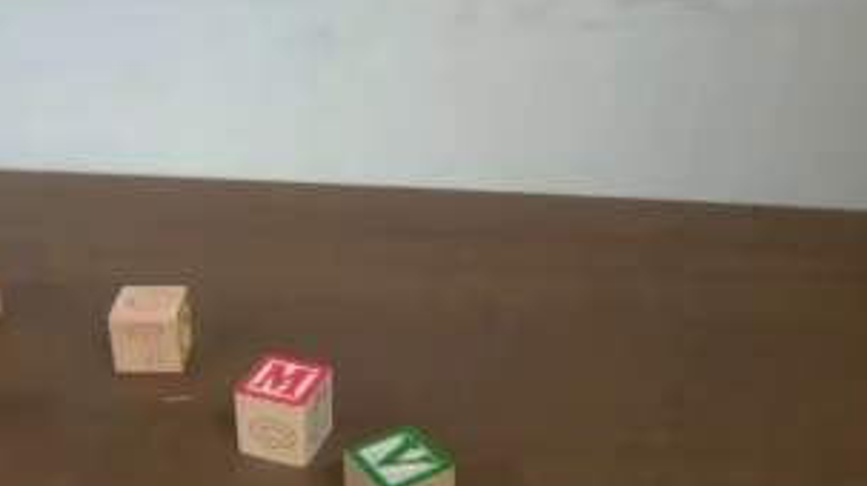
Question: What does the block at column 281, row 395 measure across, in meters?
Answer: 0.038 meters.

